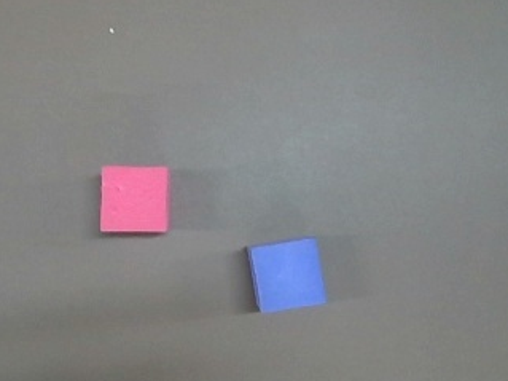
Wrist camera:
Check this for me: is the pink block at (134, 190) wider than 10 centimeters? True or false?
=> False
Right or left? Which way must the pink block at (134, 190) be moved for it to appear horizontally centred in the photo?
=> right
